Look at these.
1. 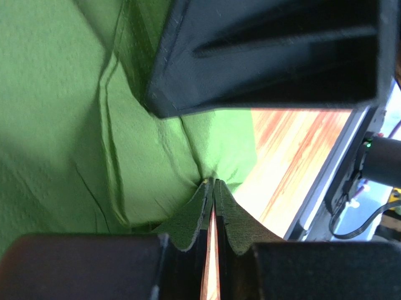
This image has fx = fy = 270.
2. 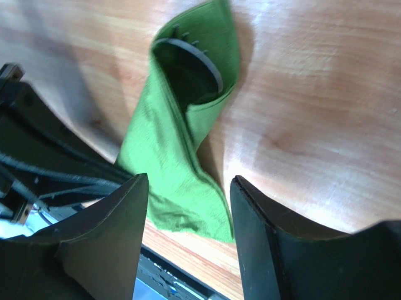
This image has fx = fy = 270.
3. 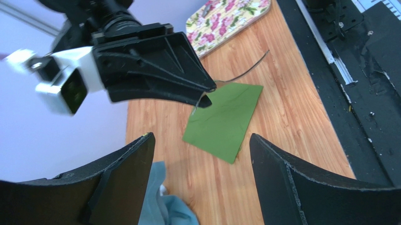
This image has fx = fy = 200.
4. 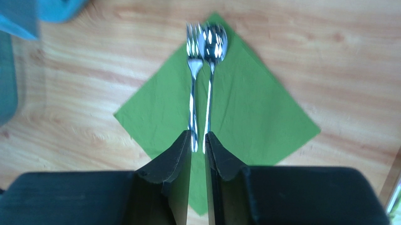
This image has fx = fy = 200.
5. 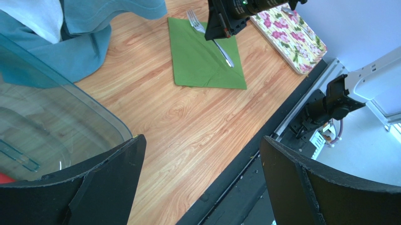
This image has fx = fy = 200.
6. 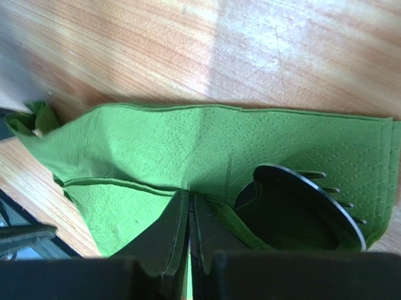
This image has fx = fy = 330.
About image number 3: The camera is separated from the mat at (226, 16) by 64.0 cm.
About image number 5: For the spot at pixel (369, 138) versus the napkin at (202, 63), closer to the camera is the napkin at (202, 63).
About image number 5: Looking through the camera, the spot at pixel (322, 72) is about 71.8 cm away.
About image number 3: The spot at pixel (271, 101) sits 45.6 cm from the camera.
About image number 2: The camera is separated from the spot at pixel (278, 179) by 15.4 cm.
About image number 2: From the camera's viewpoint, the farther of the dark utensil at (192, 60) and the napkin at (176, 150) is the napkin.
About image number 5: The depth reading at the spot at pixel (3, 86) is 34.8 cm.
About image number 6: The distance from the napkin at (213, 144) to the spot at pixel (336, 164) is 4.2 cm.
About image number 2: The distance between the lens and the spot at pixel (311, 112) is 11.9 cm.
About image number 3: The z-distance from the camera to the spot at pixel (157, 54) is 22.6 cm.
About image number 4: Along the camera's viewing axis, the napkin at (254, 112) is 25.5 cm out.
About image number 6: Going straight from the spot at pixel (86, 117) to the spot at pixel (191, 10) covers 8.3 cm.
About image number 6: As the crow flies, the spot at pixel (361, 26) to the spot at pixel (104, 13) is 8.4 cm.
